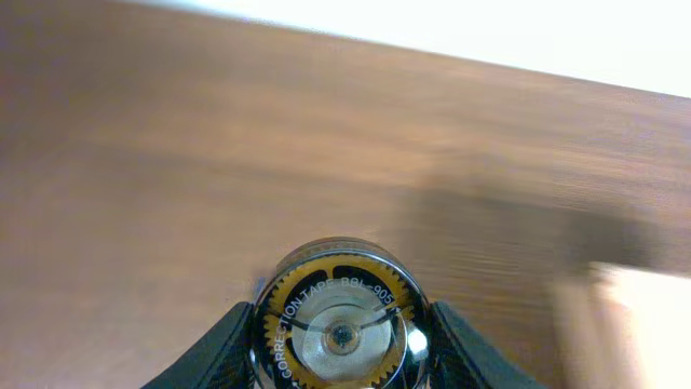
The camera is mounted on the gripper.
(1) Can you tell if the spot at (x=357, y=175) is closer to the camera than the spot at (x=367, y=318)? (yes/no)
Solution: no
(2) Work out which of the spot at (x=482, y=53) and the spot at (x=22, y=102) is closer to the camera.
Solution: the spot at (x=22, y=102)
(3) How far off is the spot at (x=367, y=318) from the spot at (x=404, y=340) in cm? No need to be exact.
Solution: 1 cm
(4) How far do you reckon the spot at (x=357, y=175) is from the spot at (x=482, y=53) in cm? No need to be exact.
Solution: 19 cm
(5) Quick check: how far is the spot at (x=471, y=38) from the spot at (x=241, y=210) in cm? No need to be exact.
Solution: 27 cm
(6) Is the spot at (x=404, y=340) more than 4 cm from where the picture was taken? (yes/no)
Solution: yes
